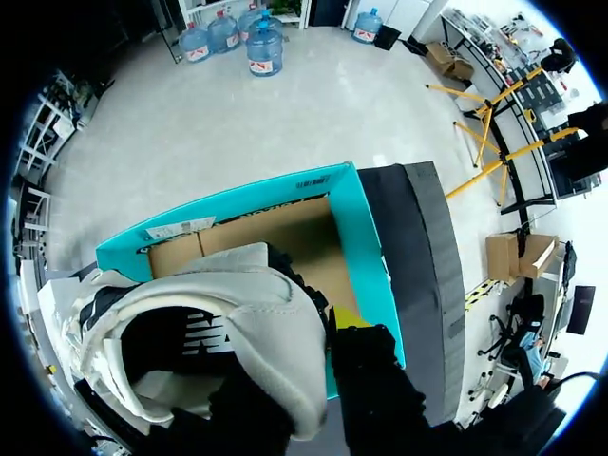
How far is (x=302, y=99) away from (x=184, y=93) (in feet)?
3.365

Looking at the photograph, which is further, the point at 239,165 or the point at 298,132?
the point at 298,132

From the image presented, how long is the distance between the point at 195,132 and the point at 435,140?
74.12 inches

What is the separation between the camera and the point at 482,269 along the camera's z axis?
1.324 m

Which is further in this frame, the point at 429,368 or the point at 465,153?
the point at 465,153

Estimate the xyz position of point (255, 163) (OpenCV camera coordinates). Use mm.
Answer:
(-387, -428, 1125)

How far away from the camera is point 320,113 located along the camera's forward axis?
3.993ft

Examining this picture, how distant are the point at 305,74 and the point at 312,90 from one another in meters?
0.213

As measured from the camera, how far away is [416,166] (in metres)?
0.410

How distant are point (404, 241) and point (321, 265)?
0.182 m

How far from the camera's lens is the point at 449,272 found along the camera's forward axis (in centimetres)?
40.4

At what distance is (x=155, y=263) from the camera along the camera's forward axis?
0.302 meters

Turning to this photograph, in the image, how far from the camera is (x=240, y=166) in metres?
1.110

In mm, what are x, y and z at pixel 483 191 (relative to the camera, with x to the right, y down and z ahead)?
(1553, -401, 1378)

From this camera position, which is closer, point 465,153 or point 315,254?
point 315,254

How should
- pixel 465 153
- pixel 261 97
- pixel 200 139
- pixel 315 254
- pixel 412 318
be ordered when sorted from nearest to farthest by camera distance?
1. pixel 315 254
2. pixel 412 318
3. pixel 200 139
4. pixel 261 97
5. pixel 465 153

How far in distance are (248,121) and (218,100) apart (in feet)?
1.213

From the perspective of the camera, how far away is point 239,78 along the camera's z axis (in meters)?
1.145

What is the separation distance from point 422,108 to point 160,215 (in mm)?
1981

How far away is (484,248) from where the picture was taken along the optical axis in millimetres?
1341

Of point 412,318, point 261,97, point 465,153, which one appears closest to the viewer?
point 412,318

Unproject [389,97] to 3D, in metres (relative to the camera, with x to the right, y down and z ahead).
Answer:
(0.608, -1.160, 1.328)

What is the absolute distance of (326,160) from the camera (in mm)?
1195
